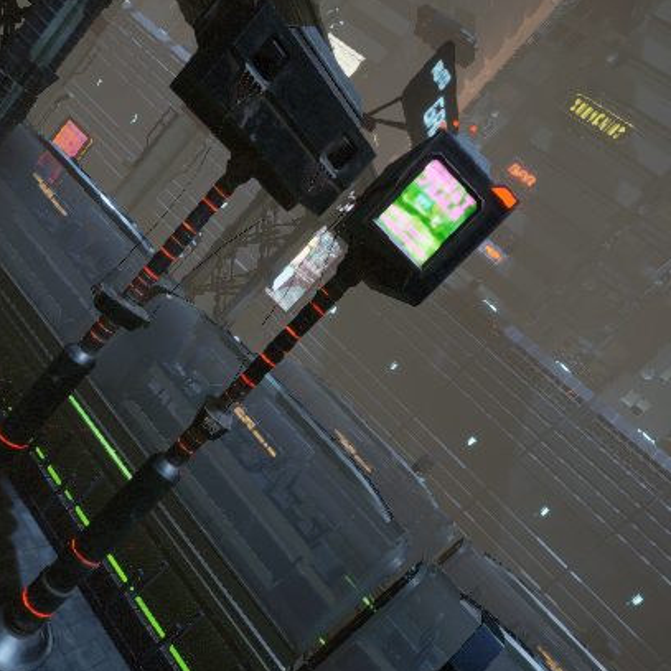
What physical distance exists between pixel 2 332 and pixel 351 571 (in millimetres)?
12146

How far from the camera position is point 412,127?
59.8ft

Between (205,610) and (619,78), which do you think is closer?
(205,610)

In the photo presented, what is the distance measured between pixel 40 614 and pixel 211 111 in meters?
7.89

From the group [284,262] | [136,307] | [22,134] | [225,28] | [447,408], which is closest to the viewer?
[225,28]

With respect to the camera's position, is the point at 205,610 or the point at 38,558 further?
the point at 205,610

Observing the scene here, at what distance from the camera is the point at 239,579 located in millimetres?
9924

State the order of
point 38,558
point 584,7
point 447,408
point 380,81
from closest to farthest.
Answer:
point 38,558 → point 447,408 → point 584,7 → point 380,81

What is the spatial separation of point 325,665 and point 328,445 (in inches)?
165

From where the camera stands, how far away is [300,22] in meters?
14.8

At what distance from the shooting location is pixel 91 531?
281 inches

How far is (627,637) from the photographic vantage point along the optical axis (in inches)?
1125

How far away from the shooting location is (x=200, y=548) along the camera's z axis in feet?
33.8

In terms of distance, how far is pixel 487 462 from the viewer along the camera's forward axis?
32274 millimetres

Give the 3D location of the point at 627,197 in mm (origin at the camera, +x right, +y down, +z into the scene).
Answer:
(21070, -9805, 42855)

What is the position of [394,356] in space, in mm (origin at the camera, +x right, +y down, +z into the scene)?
(3668, 1577, 34920)

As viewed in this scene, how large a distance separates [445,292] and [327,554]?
85.1 ft

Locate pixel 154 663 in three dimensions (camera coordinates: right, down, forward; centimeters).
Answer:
(-325, 590, 860)

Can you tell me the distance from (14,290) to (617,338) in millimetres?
47315

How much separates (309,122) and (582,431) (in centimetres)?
2924

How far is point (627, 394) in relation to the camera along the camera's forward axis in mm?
42787

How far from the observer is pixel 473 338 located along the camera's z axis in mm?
33759
